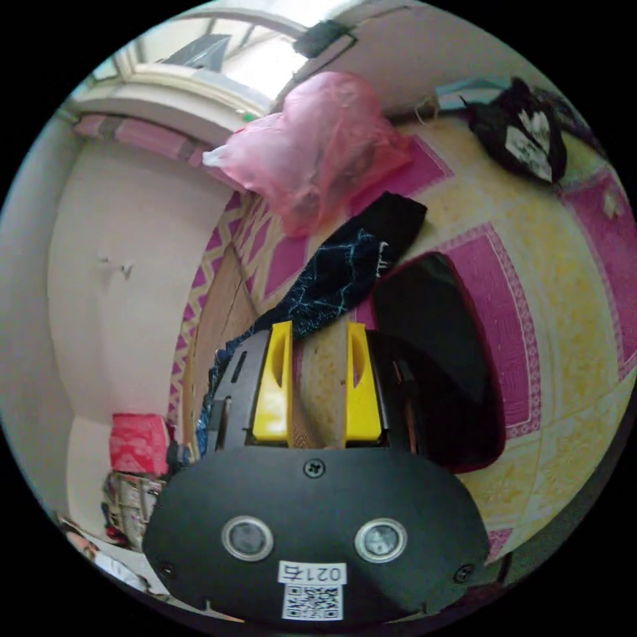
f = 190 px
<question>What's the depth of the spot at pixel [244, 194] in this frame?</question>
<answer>~53.5 in</answer>
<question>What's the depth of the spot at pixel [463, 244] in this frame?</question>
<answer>~6.2 in</answer>
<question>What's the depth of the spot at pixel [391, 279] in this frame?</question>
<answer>~8.1 in</answer>
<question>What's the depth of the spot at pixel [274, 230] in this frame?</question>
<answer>~24.1 in</answer>
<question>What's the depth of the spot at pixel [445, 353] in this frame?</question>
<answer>~5.7 in</answer>
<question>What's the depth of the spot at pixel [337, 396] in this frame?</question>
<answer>~9.3 in</answer>
